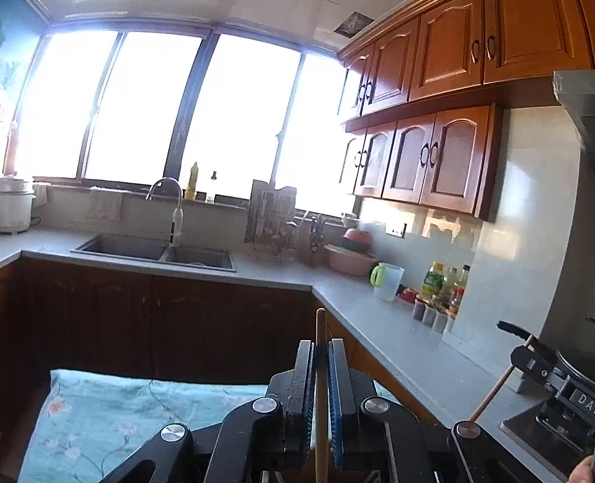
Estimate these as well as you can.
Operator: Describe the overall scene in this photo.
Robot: This is a kitchen with an L-shaped counter, brown cabinets and a row of bright windows above a sink. Bottles, jars and other kitchen items stand along the counter, and a light blue floral cloth is spread in the foreground. Black gripper jaws reach into view from the bottom edge.
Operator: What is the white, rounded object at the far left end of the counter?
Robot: A rice cooker or similar appliance
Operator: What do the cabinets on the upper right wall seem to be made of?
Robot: They seem to be made of reddish-brown wood.
Operator: Distance of the point at x=530, y=397 from the lens (inches)? Just the number.
Robot: 22.9
